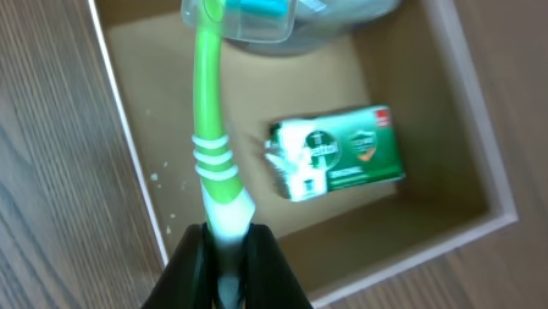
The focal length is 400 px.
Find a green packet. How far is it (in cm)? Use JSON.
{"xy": [337, 154], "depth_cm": 27.6}
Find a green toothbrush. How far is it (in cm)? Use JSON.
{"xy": [209, 117], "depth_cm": 8.8}
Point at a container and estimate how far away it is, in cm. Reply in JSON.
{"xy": [145, 106], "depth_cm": 28.2}
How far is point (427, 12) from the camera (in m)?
0.231
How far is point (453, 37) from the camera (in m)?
0.222
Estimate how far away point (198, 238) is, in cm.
8.4
